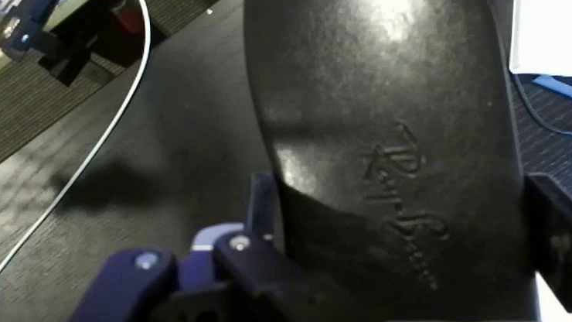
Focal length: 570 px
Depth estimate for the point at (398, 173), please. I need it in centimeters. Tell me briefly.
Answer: It's roughly 15.0 centimeters from the lens.
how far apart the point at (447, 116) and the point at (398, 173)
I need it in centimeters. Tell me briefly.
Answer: I get 2.0 centimeters.
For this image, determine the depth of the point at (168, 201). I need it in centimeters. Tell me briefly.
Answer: It's about 49.6 centimeters away.
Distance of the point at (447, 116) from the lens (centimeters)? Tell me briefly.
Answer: It's 15.1 centimeters away.
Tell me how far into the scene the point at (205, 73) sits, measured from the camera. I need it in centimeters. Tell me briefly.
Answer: That's 49.3 centimeters.
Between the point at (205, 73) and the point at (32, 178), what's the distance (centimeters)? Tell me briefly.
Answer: Roughly 17.6 centimeters.
